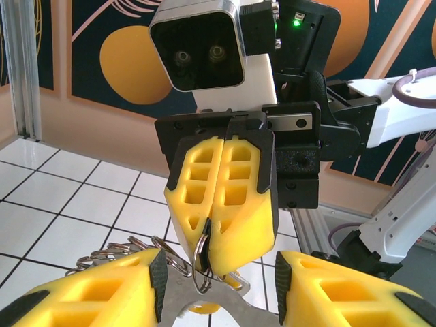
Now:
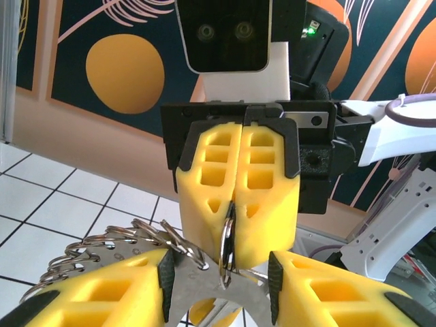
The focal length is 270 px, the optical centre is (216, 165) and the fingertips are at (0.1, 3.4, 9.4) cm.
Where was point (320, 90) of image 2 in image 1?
[314, 79]
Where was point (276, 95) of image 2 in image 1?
[262, 100]
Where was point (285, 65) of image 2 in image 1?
[268, 72]
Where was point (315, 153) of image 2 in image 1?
[301, 154]
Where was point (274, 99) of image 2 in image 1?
[261, 104]
